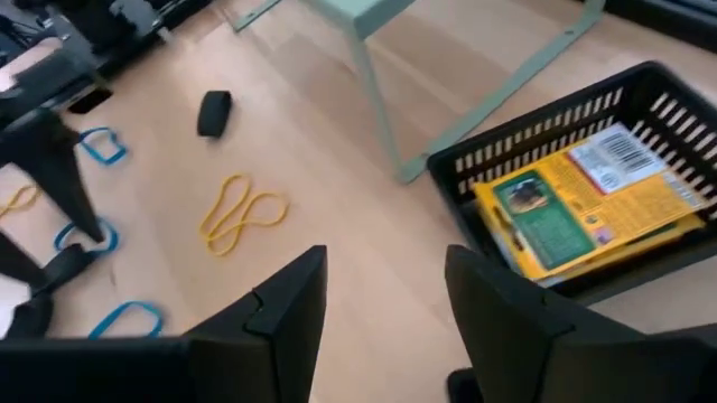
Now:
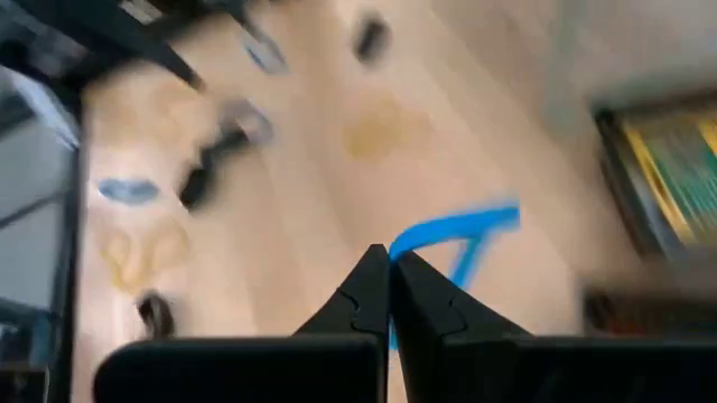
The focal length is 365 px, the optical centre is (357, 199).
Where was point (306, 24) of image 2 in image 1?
[149, 107]
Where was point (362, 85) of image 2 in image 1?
[214, 168]
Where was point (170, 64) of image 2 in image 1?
moved
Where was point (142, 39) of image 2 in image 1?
moved
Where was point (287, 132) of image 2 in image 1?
[137, 239]
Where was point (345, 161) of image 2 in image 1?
[205, 262]
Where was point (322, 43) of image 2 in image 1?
[168, 126]
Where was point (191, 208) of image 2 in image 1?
hidden
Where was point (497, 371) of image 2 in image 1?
on the gripper
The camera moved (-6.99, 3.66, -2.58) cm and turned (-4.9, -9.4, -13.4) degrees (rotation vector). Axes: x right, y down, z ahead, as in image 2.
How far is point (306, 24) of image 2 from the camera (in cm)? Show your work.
Same point in image 1: (149, 107)
Lens distortion: small
Without the rotation = (149, 107) rotated by (4.9, 9.4, 13.4) degrees = (245, 43)
Shift in x = 245 - 306 = -61 px
Pixels from centre = 245 - 357 = -112 px
Depth = (focal length · move right - pixels from centre · move ahead) / shift = (365 · (-6.99) - (-112) · (-2.58)) / (-61) = (-2551.35 - 288.96) / (-61) = -2840.31 / (-61) = 46.6 cm
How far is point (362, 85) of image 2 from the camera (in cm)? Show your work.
Same point in image 1: (214, 168)
Lens distortion: small
Without the rotation = (214, 168) rotated by (4.9, 9.4, 13.4) degrees = (292, 114)
Shift in x = 292 - 362 = -70 px
Pixels from centre = 292 - 357 = -65 px
Depth = (focal length · move right - pixels from centre · move ahead) / shift = (365 · (-6.99) - (-65) · (-2.58)) / (-70) = (-2551.35 - 167.7) / (-70) = -2719.05 / (-70) = 38.8 cm
